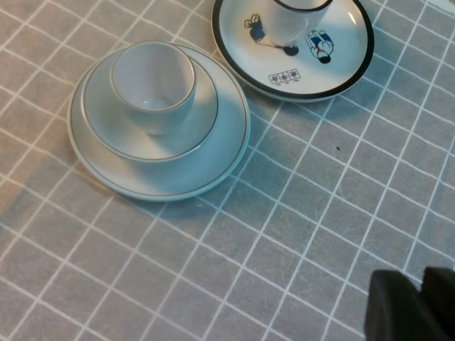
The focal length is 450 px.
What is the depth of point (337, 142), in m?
0.50
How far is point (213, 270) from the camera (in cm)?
42.7
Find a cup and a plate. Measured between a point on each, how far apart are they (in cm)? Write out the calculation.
Cup: at (153, 77), depth ≈ 41.0 cm
Plate: at (303, 73), depth ≈ 51.6 cm
Gap across the image ≈ 15.2 cm
Depth gap = 51.6 - 41.0 = 10.6 cm
Total distance = sqrt(gap across the image^2 + depth gap^2) = sqrt(15.2^2 + 10.6^2) = 18.5 cm
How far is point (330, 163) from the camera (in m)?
0.49
